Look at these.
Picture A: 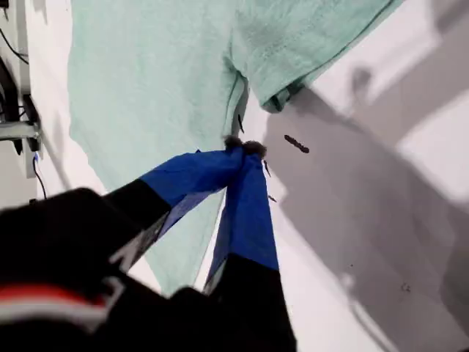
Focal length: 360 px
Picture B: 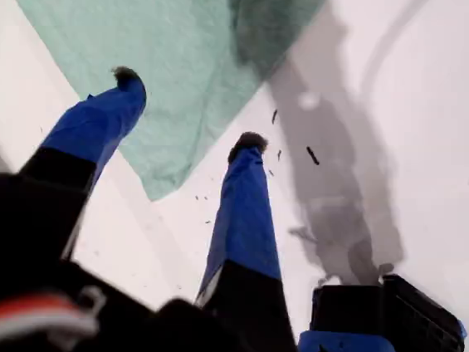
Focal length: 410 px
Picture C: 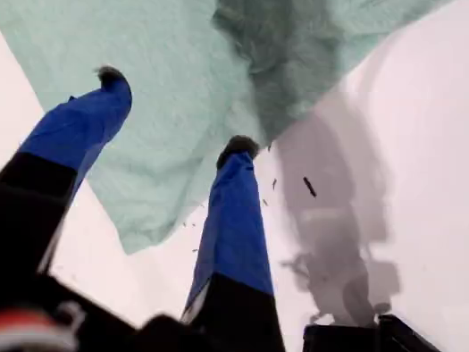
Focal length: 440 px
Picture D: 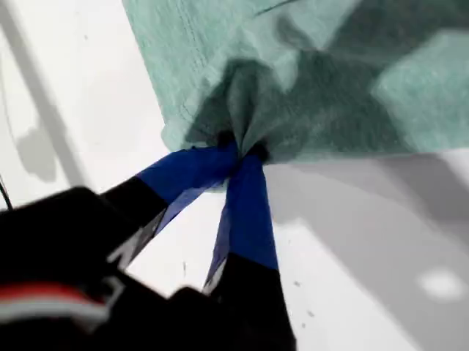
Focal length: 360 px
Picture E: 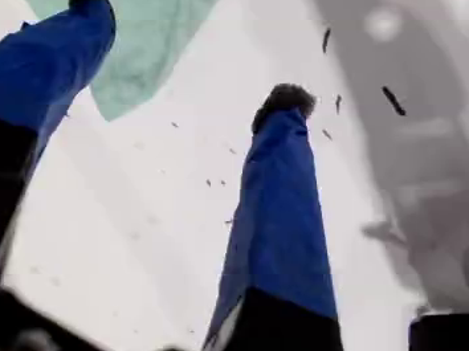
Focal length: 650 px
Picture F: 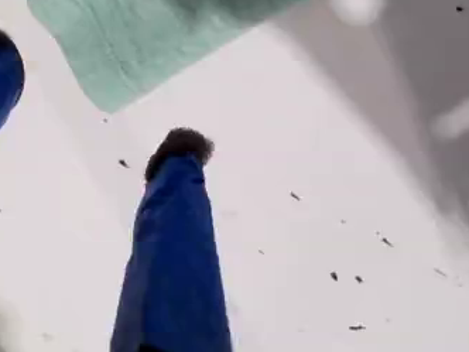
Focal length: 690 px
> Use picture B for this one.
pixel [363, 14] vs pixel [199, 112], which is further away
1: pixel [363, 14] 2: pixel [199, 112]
2
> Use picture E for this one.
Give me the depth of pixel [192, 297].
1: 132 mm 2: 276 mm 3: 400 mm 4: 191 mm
3
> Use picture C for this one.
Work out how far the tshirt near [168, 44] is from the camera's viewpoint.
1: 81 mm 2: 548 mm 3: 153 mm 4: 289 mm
4
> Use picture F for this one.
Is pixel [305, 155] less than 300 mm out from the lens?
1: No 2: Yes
2
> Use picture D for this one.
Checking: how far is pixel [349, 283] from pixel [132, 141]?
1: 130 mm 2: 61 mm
1
